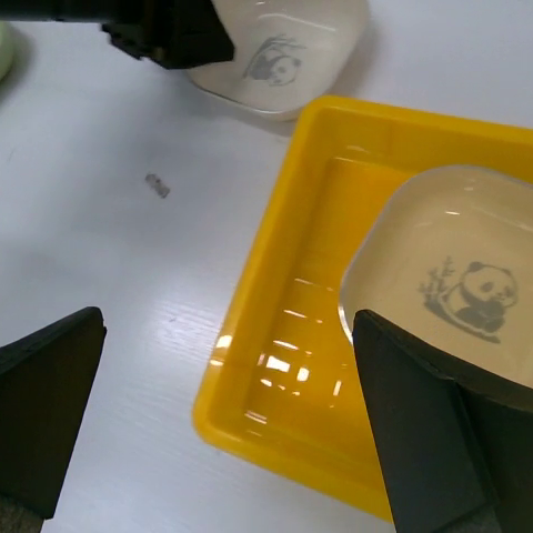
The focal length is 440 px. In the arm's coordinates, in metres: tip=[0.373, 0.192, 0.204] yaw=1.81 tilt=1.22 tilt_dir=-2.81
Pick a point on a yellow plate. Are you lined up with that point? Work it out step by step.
Yellow plate: at (281, 400)
Where the gripper would land, going straight down: (299, 370)
Offset right in the picture ≈ -0.013 m
Offset up in the picture ≈ -0.020 m
Picture right, in the arm's axes = (cos(yaw), sin(yaw)) = (cos(1.81), sin(1.81)) = (-0.237, 0.972)
Picture up, in the arm's axes = (-sin(yaw), cos(yaw)) = (-0.972, -0.237)
Move = offset right * picture right + offset up * picture up = -0.013 * (-0.237, 0.972) + (-0.020) * (-0.972, -0.237) = (0.023, -0.008) m
Target = tip + move = (0.373, 0.192) + (0.023, -0.008) = (0.396, 0.184) m
Length of the move = sqrt(0.023^2 + (-0.008)^2) = 0.024 m
Lined up (within 0.02 m)? 0.024 >= 0.02, so no
